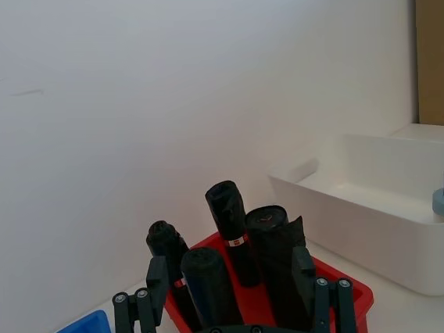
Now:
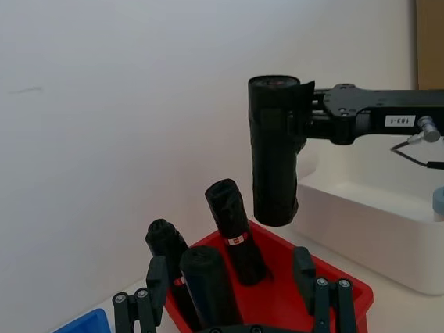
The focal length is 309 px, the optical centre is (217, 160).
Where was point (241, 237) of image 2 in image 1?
[242, 238]
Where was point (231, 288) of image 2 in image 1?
[232, 289]
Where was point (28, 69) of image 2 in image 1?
[29, 71]
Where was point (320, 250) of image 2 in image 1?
[320, 251]
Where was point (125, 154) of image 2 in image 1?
[126, 156]
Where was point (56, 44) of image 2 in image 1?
[57, 47]
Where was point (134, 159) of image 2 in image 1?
[135, 161]
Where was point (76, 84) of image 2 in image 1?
[77, 87]
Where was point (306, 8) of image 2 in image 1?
[305, 10]
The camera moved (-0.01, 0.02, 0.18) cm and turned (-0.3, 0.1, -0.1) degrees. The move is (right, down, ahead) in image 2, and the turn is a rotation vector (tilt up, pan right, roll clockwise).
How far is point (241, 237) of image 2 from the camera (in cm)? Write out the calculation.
In image 1: (242, 238)
Lens distortion: small
With the camera's turn undone = (242, 238) rotated by (0.3, -0.1, 0.1) degrees = (241, 236)
Disparity in y = 236 - 237 = -1 px, too small to triangulate
Depth ~ 41.4 cm
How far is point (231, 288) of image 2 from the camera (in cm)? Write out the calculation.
In image 1: (232, 289)
Lens distortion: small
With the camera's turn undone = (232, 289) rotated by (0.3, -0.1, 0.1) degrees = (231, 287)
Disparity in y = 287 - 288 = -1 px, too small to triangulate
Depth ~ 29.4 cm
